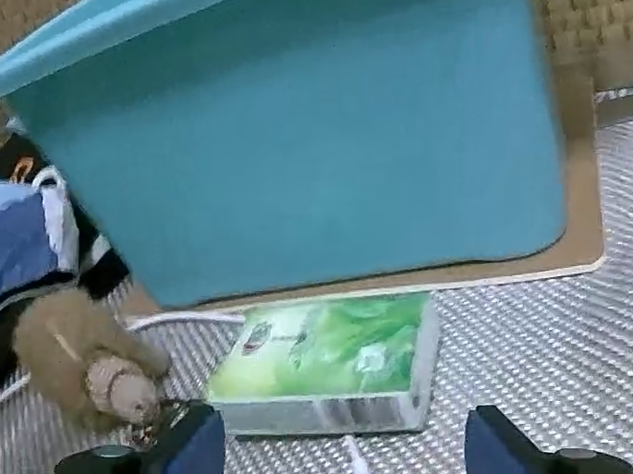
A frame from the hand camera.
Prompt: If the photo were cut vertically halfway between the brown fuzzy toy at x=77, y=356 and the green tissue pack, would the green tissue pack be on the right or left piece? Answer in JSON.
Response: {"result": "right"}

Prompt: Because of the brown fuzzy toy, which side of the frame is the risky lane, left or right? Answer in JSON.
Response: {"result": "left"}

